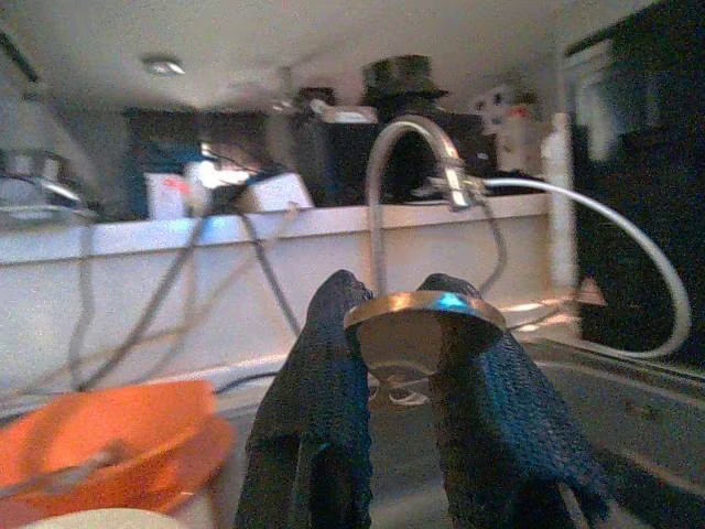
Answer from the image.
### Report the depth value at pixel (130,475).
13.2 inches

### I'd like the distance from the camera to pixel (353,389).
2.6 inches

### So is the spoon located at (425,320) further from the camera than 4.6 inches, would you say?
No

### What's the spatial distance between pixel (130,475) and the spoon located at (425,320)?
13.9 inches

